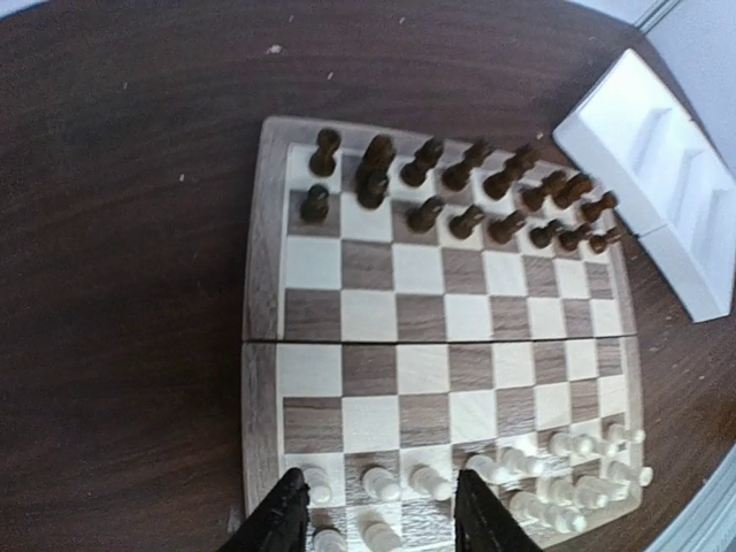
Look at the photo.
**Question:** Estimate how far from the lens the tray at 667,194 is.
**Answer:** The camera is 37.2 centimetres from the tray at 667,194.

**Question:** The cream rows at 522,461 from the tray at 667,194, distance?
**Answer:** Approximately 38.5 centimetres.

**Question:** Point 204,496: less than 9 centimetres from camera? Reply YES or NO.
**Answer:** NO

